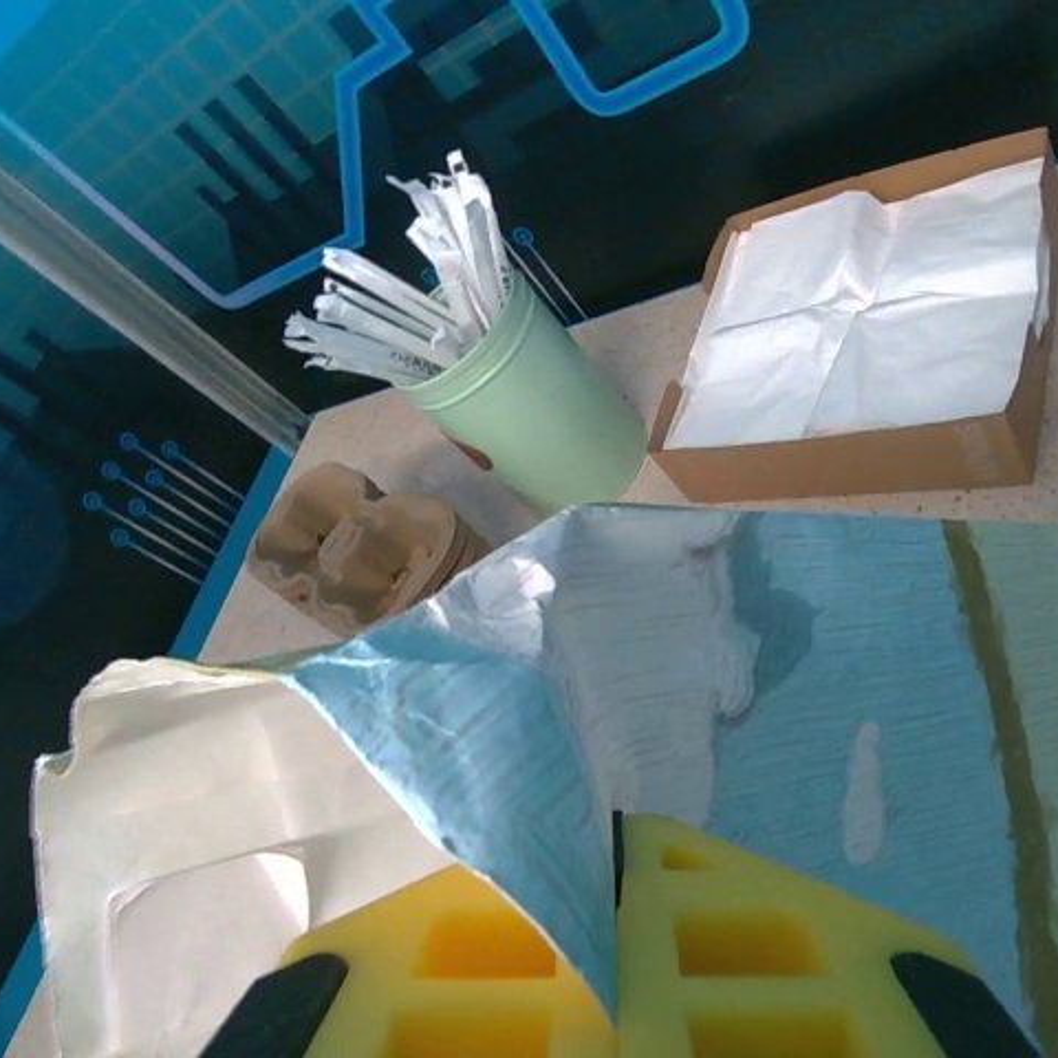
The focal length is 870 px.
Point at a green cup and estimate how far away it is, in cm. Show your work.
Location: (527, 406)
Opposite edges: (483, 467), (592, 361)
Size in pixels = √((592 - 483)² + (467 - 361)²) = 152 px
Real size ≈ 10.1 cm
Distance = focal length × real size / size in pixels = 870 × 10.1 / 152 = 57.8 cm
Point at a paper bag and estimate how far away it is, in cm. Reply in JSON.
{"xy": [166, 902], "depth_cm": 15.6}
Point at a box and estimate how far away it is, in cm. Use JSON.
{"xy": [988, 450], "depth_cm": 41.9}
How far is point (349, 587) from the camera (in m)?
0.589
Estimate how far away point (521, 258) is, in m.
0.737
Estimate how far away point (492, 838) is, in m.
0.066
